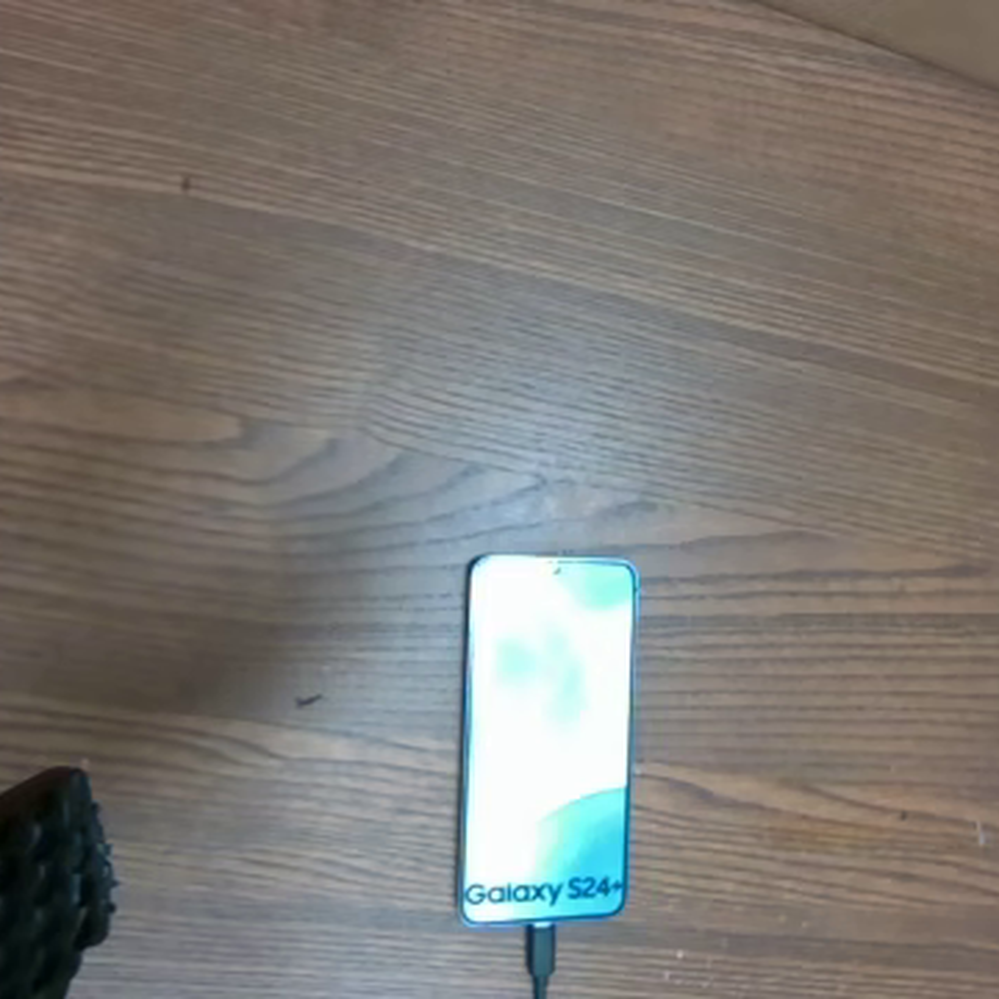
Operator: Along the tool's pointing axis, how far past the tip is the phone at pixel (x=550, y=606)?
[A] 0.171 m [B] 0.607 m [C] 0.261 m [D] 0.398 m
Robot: C
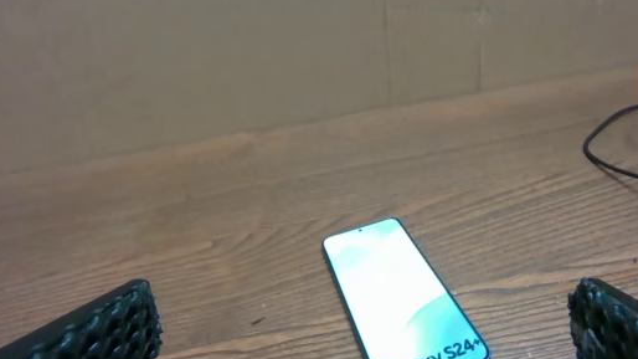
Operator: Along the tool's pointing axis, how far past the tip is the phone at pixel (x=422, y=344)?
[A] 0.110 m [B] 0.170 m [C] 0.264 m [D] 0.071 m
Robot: A
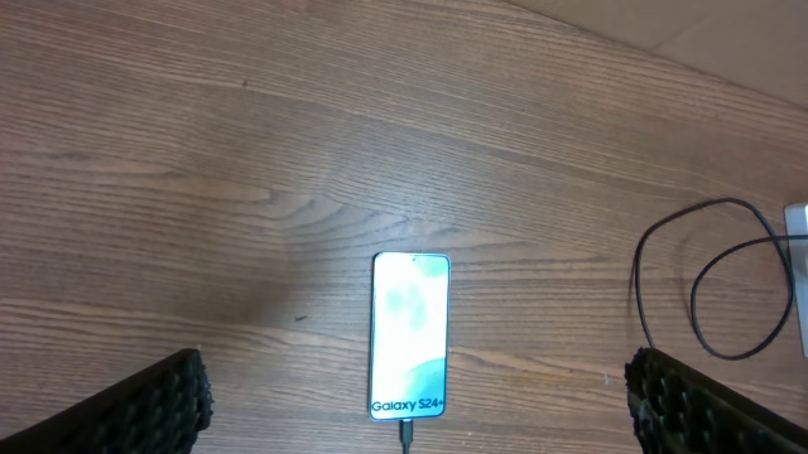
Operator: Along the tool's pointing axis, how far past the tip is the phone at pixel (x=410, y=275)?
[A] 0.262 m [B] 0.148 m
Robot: A
